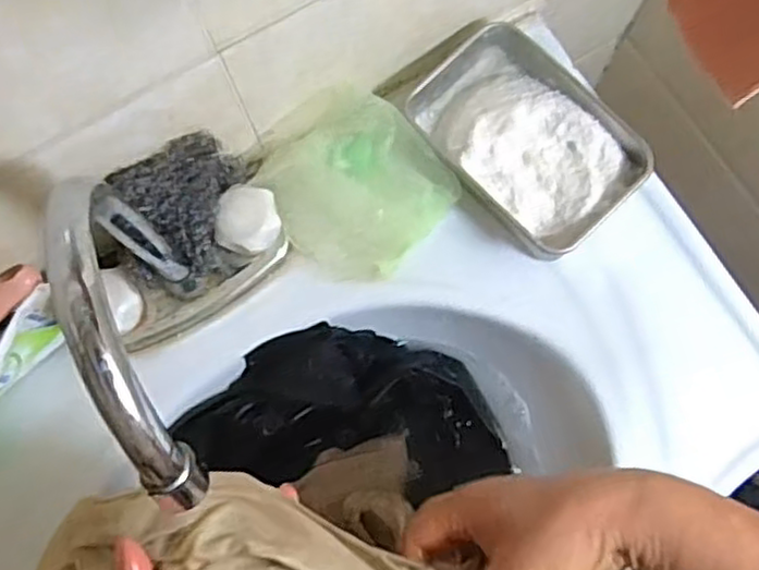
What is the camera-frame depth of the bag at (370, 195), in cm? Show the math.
Edge pixels: (286, 118), (414, 247)
Physical size across the line of sight: about 11.9 cm
Size in the image = sqrt((414 - 286)^2 + (247 - 118)^2) = 182 px
Focal length: about 770 px
Distance = focal length * physical size / size in the image = 770 * 11.9 / 182 = 50.3 cm
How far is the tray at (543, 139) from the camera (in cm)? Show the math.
Edge pixels: (450, 55), (604, 220)
Physical size across the line of sight: about 15.1 cm
Size in the image = sqrt((604 - 450)^2 + (220 - 55)^2) = 226 px
Distance = focal length * physical size / size in the image = 770 * 15.1 / 226 = 51.4 cm
